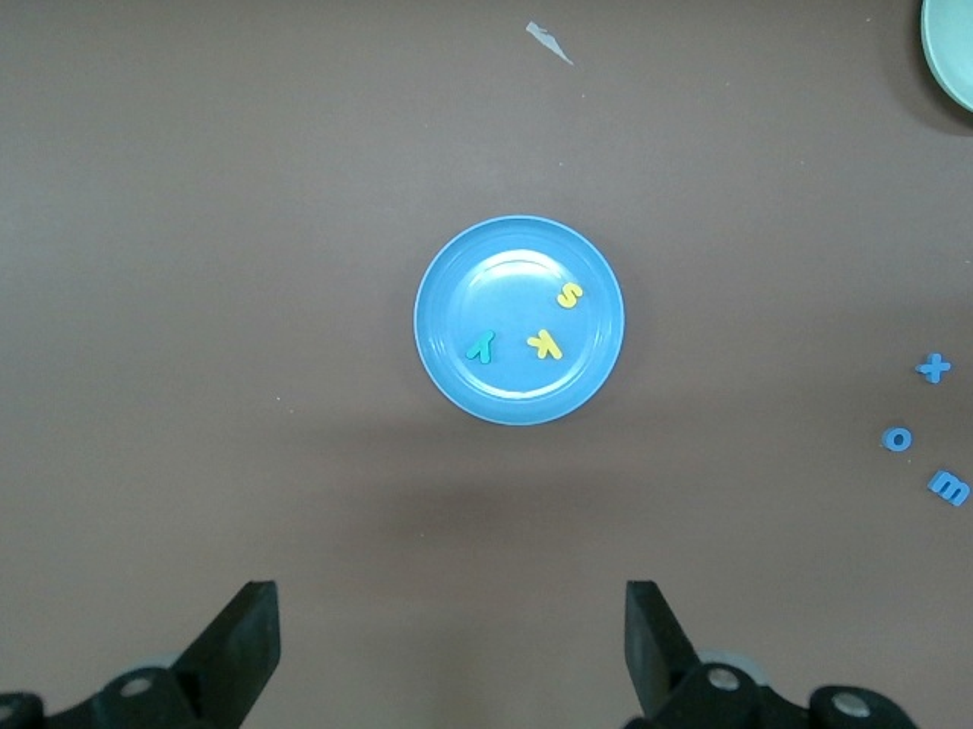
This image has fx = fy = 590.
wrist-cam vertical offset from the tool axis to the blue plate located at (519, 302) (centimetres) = up 9.2
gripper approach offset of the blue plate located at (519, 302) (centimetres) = 41.4
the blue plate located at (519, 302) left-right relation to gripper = right
